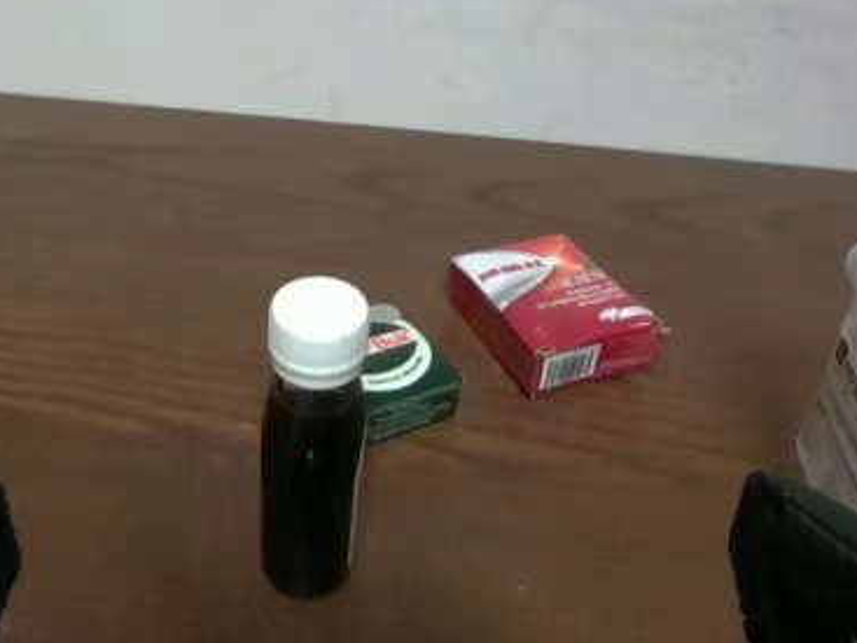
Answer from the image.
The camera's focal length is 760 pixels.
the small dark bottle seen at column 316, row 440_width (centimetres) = 3
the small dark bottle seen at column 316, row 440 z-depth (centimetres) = 22
